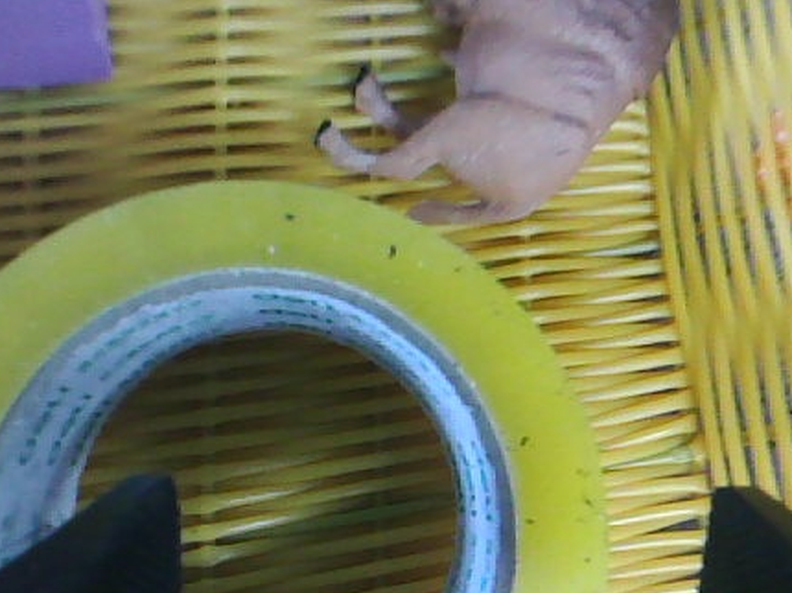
1. A cursor meant for the tape located at (x=240, y=487) was placed on the tan toy animal located at (x=535, y=45) by mistake. Which direction, as seen in this photo, corrects it: right or left?
left
2. If this image were spun half a turn, would the gripper appear right of the tape located at (x=240, y=487)?
no
3. For a loop over y counting down from height-1 in top-left-origin pixel coordinates, which is reached first, the tape located at (x=240, y=487) or the tan toy animal located at (x=535, y=45)?
the tape
